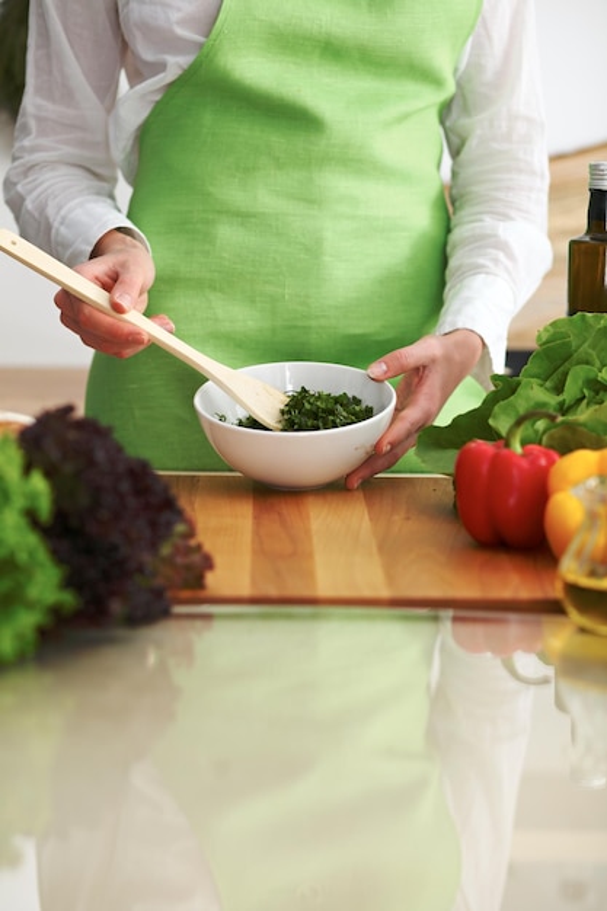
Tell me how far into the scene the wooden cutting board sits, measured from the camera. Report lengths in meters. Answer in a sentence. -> It's 1.50m away.
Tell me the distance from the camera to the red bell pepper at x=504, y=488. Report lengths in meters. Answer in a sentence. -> The red bell pepper at x=504, y=488 sits about 1.49m away.
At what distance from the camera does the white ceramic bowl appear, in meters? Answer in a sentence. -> It's 1.58m away.
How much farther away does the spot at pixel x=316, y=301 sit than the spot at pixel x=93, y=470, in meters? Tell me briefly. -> About 0.53m.
